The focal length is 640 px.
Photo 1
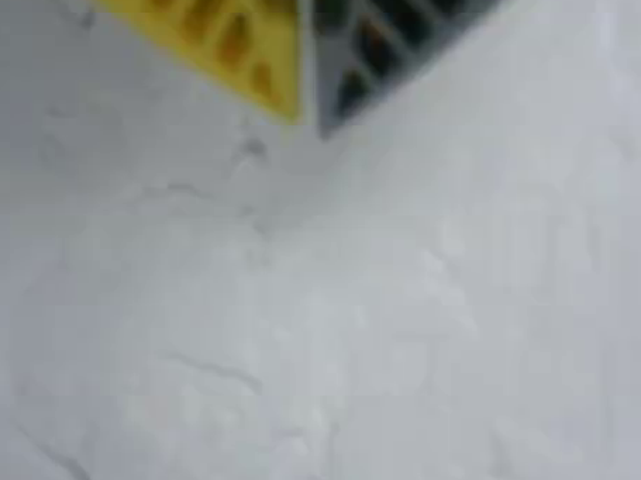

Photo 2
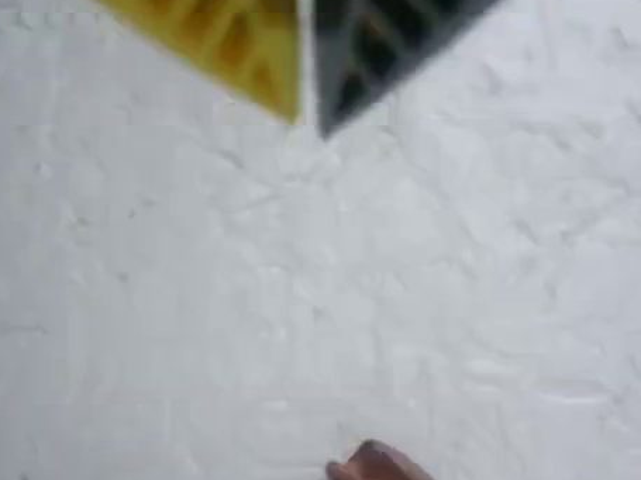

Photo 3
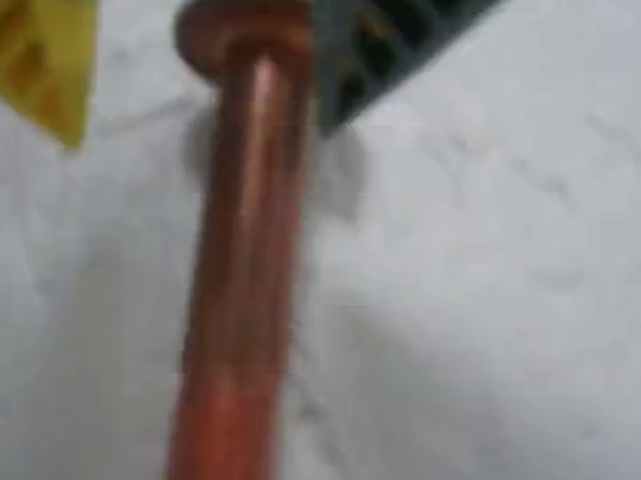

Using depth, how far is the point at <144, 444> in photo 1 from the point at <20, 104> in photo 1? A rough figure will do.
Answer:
0.09 m.
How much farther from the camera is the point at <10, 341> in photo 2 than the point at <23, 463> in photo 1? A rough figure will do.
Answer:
0.10 m.
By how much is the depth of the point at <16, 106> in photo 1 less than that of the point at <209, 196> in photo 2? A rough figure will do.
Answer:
0.07 m.
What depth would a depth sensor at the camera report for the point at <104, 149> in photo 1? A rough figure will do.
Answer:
0.16 m.
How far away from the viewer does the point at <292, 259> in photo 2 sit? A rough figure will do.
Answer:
0.23 m.
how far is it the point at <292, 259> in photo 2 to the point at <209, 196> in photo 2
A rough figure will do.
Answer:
0.04 m.
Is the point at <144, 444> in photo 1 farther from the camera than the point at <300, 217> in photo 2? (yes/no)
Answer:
No.
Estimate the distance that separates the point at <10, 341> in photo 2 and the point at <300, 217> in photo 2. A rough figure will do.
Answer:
0.12 m.
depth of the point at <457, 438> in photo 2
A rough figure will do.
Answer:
0.23 m.
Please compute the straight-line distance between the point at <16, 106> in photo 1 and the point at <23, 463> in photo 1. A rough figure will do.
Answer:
0.09 m.
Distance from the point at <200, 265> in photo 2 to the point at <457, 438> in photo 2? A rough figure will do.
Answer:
0.11 m.
